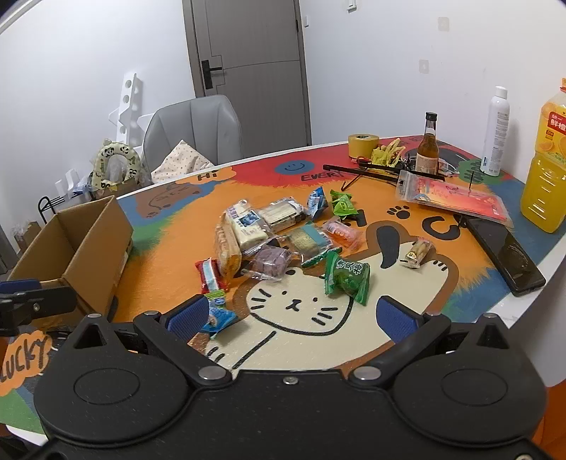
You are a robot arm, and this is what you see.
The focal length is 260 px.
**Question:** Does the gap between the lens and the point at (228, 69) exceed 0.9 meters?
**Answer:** Yes.

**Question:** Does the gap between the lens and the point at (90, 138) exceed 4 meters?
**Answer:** No.

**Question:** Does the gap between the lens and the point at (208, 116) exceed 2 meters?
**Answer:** No.

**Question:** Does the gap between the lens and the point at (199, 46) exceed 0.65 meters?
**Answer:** Yes.

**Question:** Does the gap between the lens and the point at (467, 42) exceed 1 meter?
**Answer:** No.

